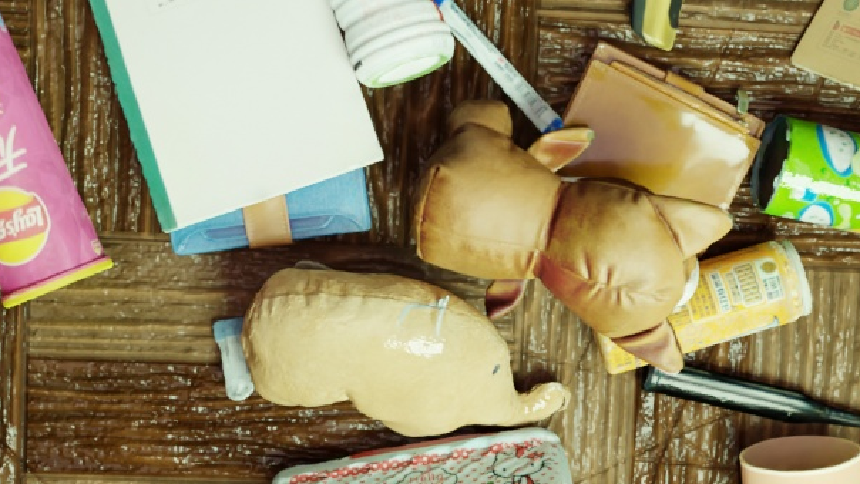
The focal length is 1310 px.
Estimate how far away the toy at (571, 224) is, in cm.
84.0
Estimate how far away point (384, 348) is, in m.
0.817
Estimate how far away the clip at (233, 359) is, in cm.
88.7
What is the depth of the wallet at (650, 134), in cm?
89.5
